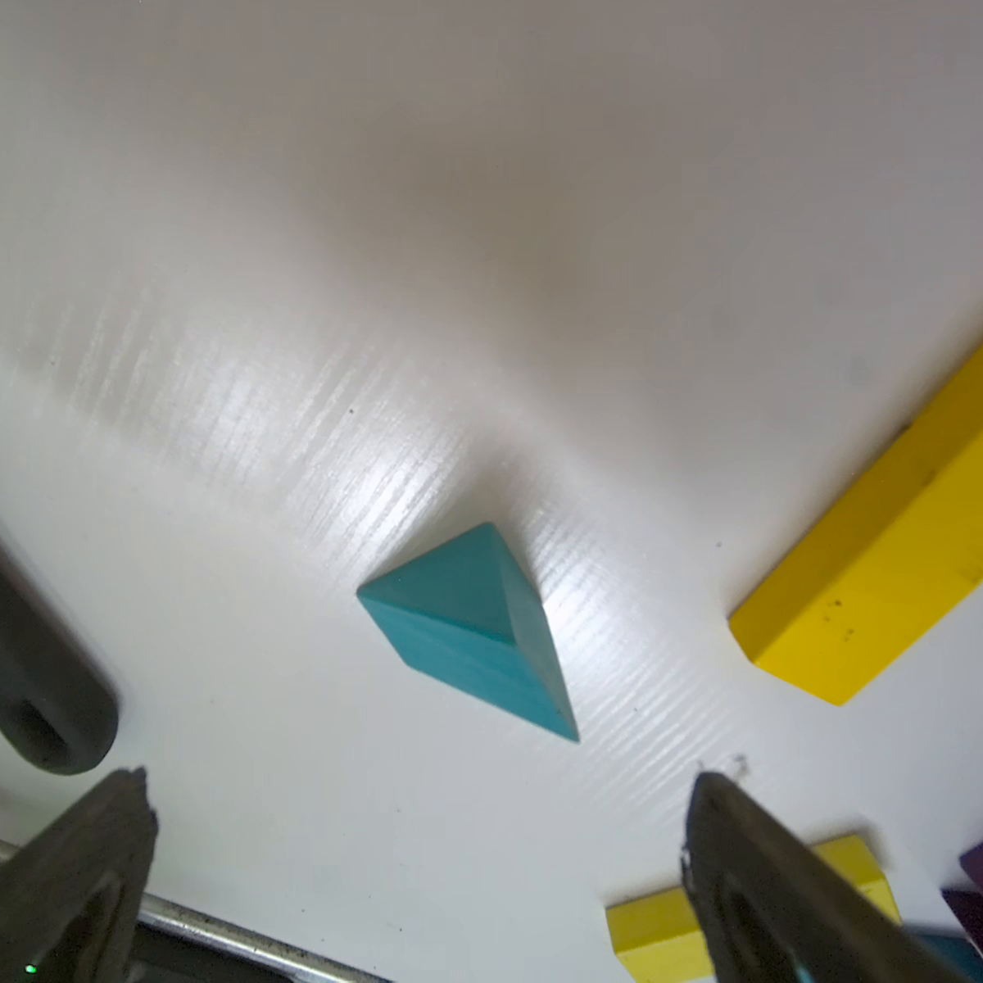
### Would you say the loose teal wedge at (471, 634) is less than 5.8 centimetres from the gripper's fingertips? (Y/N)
Y

